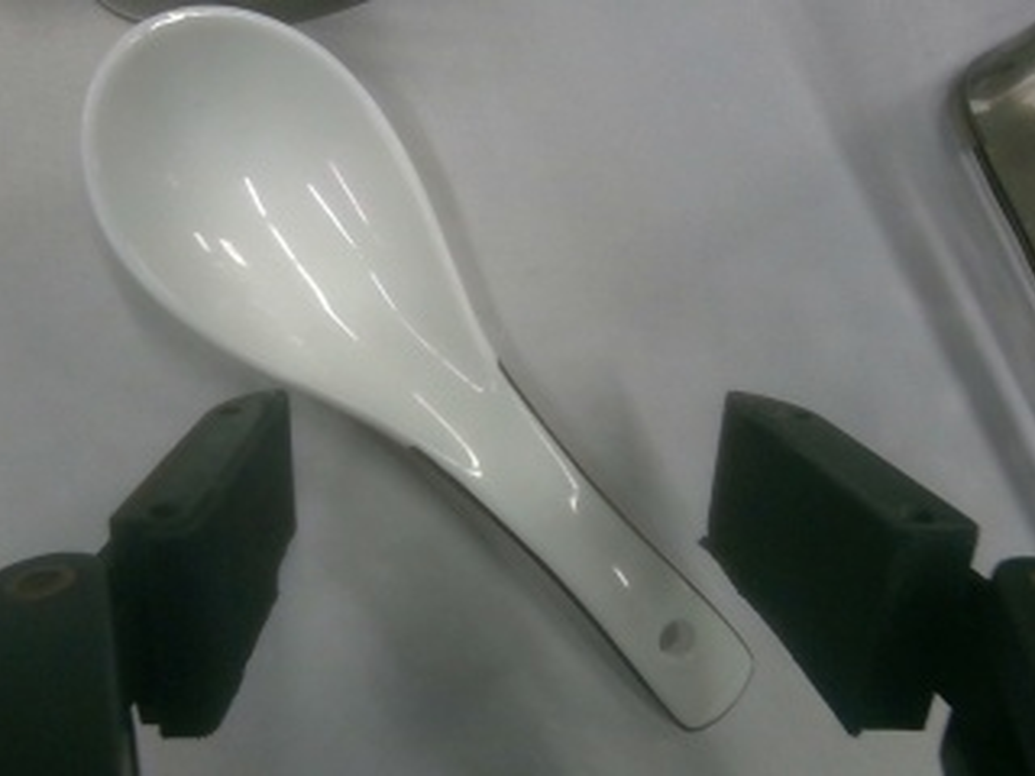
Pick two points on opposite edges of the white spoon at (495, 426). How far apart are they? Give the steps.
True span ≈ 13.2 cm
Edge pixels: (117, 49), (746, 677)
Apparent span = √((746 - 117)² + (677 - 49)²) = 889 px
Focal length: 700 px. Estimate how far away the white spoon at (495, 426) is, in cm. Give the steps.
Depth = focal length · true span / apparent span = 700 · 13.2 / 889 = 10.4 cm
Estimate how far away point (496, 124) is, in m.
0.120
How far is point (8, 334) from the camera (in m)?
0.110
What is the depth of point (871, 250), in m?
0.127
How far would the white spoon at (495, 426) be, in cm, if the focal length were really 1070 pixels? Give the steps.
Depth = focal length · true span / apparent span = 1070 · 13.2 / 889 = 15.9 cm
